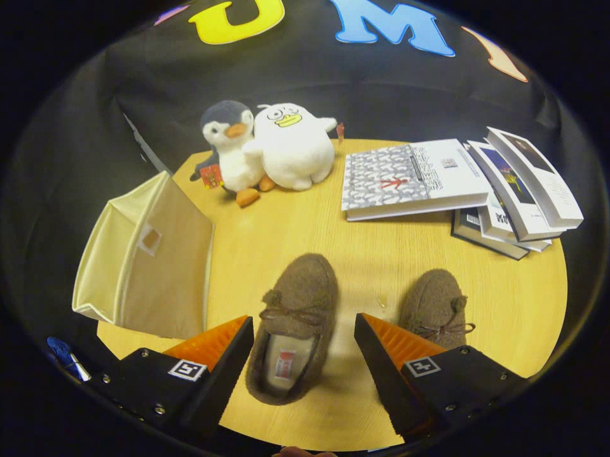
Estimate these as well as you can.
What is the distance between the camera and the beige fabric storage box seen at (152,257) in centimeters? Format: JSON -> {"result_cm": 21.1}
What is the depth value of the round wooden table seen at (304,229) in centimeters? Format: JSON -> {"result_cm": 36.1}
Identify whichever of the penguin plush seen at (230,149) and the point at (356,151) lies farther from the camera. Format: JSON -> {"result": "point at (356,151)"}
